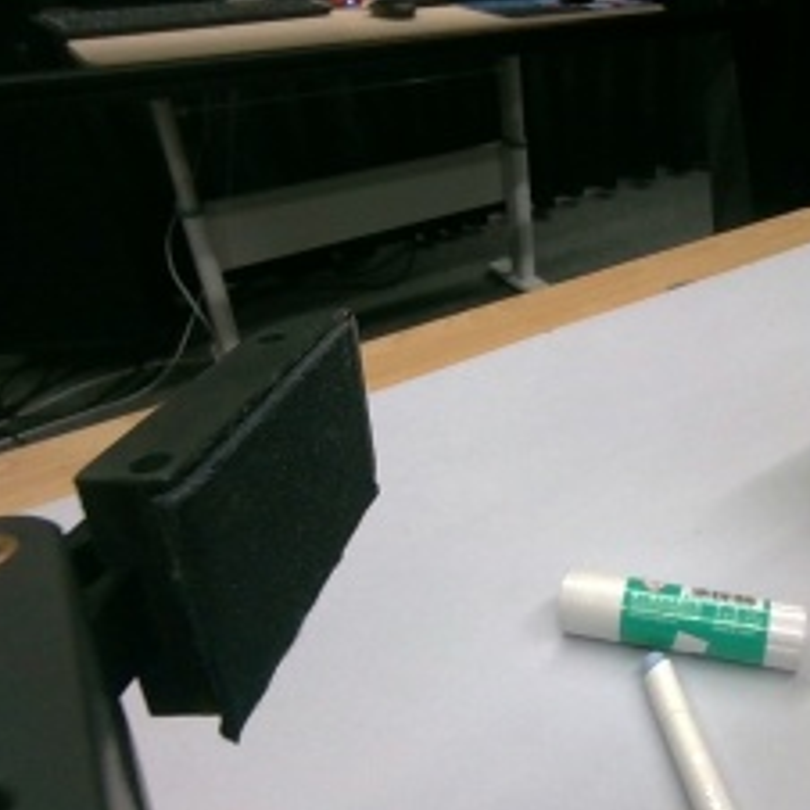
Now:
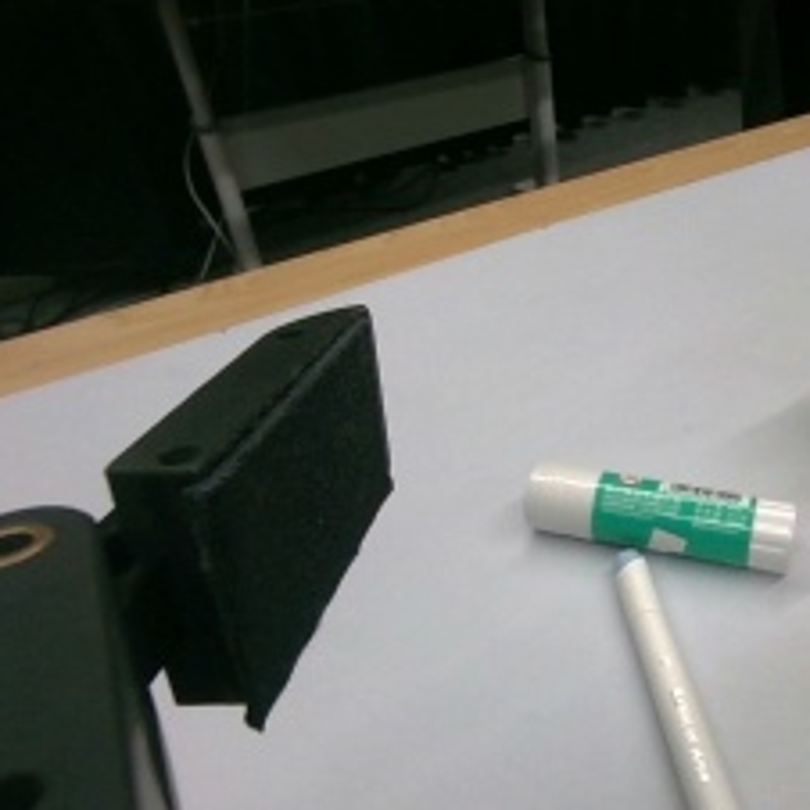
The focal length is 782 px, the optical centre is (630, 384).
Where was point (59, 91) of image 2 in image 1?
[45, 176]
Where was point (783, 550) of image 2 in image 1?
[796, 649]
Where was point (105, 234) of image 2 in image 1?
[82, 314]
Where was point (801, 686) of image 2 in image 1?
out of view
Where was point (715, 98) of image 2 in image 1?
[682, 179]
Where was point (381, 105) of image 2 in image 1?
[363, 189]
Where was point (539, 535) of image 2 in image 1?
[569, 638]
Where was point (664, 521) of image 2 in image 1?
[687, 624]
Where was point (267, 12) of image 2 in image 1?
[252, 100]
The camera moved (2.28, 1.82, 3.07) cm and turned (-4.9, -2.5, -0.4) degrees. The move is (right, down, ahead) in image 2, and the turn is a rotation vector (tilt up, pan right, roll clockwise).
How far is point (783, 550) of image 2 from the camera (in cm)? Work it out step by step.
In image 1: (796, 649)
Lens distortion: small
Corrected for the turn = (796, 649) rotated by (4.9, 2.5, 0.4) degrees = (826, 580)
Parallax in x = 826 - 783 = 43 px
Pixels from centre = 826 - 630 = 196 px
Depth = (focal length * move right - pixels from centre * move ahead) / parallax = (782 * 2.28 - 196 * 3.07) / 43 = (1782.96 - 601.72) / 43 = 1181.24 / 43 = 27.5 cm
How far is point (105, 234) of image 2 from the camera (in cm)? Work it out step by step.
In image 1: (82, 314)
Lens distortion: small
Corrected for the turn = (82, 314) rotated by (4.9, 2.5, 0.4) degrees = (126, 245)
Parallax in x = 126 - 105 = 21 px
Pixels from centre = 126 - 630 = -504 px
Depth = (focal length * move right - pixels from centre * move ahead) / parallax = (782 * 2.28 - (-504) * 3.07) / 21 = (1782.96 - (-1547.28)) / 21 = 3330.24 / 21 = 158.6 cm
